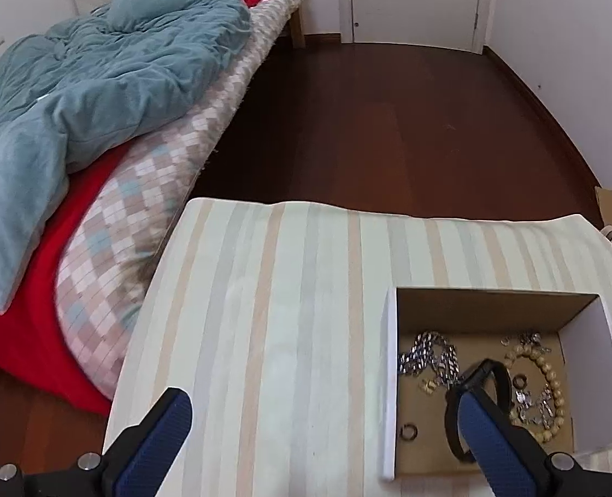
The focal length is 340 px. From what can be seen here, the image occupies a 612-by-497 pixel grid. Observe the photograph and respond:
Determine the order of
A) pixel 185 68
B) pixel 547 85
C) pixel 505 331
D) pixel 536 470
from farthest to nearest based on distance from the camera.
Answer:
pixel 547 85, pixel 185 68, pixel 505 331, pixel 536 470

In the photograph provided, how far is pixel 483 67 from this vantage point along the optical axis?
64.57 inches

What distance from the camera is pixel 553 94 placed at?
1.10 metres

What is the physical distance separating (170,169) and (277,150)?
75.8 centimetres

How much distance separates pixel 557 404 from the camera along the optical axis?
0.643ft

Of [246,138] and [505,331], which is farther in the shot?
[246,138]

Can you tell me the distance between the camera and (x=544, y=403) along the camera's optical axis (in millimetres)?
202

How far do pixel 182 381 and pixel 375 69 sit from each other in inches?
69.93

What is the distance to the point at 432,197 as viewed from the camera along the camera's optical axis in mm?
965

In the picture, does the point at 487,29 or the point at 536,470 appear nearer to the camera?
the point at 536,470

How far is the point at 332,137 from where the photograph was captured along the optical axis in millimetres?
1183

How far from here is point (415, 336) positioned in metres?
0.26

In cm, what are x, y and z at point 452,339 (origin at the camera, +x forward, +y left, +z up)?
(25.0, -12.1, -7.3)

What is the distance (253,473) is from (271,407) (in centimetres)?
5.5

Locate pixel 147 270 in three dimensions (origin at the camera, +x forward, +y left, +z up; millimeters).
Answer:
(377, 194, -21)

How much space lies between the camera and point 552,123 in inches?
44.77

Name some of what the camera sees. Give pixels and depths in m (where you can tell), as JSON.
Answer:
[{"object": "black band", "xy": [490, 377]}, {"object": "teal blanket", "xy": [75, 104], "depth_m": 0.315}, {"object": "small dark ring", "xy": [409, 432]}, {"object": "open cardboard box", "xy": [594, 360], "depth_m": 0.177}, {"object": "striped cloth-covered table", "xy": [266, 333], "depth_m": 0.275}, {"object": "silver chain", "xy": [430, 355]}]

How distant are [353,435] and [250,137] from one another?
1.20 m
